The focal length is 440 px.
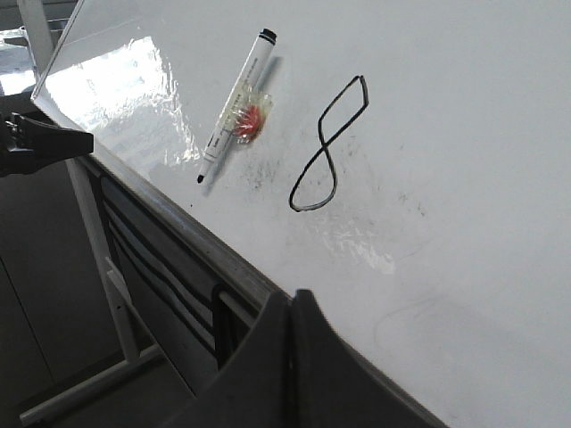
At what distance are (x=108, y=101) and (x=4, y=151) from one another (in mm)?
239

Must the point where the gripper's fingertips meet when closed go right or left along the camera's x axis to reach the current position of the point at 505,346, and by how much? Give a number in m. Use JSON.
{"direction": "right", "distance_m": 0.099}

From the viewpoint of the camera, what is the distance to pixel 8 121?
0.428 m

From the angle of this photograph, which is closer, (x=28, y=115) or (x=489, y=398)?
(x=489, y=398)

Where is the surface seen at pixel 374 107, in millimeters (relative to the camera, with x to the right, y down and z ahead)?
(57, -65, 294)

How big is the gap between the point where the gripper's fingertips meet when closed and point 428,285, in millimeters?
139

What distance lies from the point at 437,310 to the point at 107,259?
98.8 centimetres

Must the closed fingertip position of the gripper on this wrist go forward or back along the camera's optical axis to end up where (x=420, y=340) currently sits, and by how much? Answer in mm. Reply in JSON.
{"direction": "forward", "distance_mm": 112}

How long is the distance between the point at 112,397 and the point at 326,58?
1270 mm

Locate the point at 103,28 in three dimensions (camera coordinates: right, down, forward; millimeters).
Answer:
(-290, -275, 686)

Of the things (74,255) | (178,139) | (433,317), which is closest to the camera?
(433,317)

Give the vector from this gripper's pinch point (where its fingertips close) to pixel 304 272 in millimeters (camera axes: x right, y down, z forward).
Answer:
(10, 13, 173)

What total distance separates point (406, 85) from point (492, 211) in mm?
103

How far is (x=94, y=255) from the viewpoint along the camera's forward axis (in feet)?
3.559

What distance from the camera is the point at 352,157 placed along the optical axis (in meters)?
0.294

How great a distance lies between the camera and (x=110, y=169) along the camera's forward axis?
20.51 inches

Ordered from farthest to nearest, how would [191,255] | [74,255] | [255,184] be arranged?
[74,255] → [191,255] → [255,184]

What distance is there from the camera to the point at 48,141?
0.424 metres

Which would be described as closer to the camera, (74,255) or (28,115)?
(28,115)

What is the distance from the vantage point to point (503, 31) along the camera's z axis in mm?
249

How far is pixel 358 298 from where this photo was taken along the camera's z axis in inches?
10.22

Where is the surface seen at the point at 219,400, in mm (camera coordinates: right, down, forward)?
(-11, 30, 67)

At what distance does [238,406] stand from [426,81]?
0.252 metres

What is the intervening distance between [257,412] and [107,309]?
1234 mm

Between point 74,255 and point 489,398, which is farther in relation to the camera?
point 74,255

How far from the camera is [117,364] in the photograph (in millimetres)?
1266

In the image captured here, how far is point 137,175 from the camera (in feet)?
1.580
